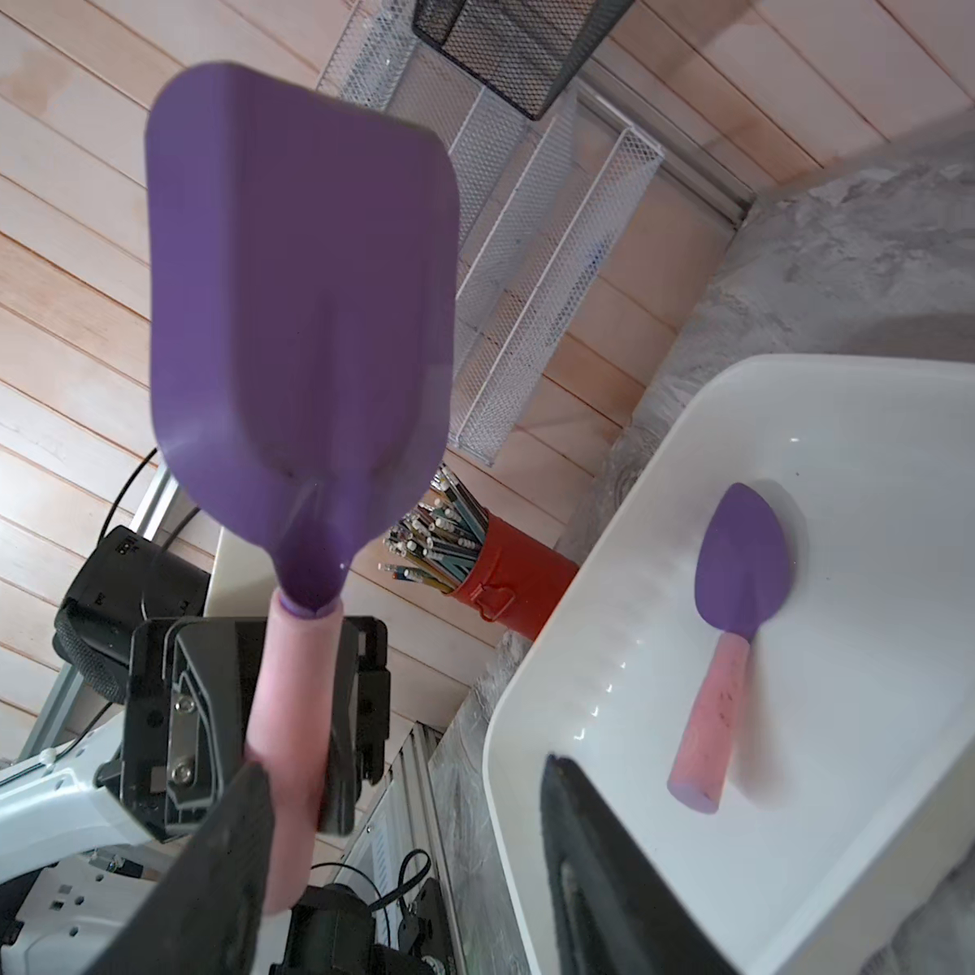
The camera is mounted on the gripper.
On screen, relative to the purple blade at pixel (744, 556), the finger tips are lower.
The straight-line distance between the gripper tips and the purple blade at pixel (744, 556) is 13.5 inches.
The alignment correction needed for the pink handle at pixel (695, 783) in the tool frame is 5.8 inches right and 6.7 inches down.
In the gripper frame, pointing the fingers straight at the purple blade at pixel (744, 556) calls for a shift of 8.5 inches right and 4.5 inches down.
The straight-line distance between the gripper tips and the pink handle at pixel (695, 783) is 10.1 inches.
